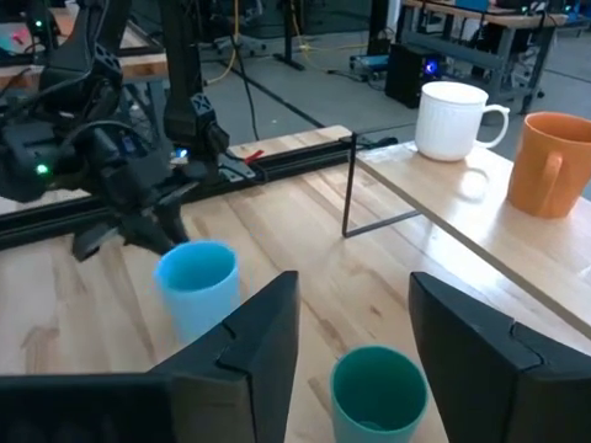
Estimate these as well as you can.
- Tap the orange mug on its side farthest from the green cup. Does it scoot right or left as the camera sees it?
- left
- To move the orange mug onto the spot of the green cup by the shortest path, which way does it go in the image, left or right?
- left
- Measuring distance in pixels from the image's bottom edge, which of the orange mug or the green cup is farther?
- the orange mug
